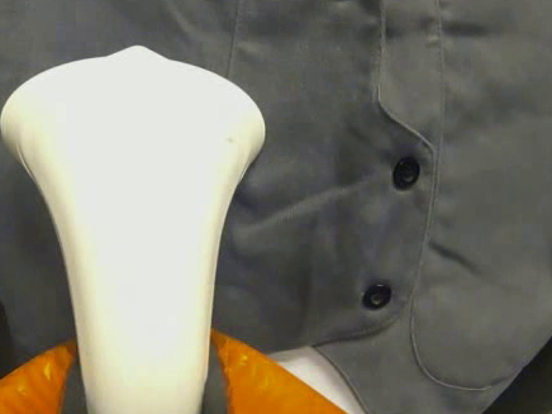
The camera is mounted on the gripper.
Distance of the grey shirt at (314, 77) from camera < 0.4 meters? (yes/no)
Yes.
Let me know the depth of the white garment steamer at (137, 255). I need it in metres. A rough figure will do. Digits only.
0.11
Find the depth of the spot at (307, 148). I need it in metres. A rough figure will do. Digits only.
0.21
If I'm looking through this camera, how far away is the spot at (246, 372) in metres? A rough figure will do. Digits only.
0.12
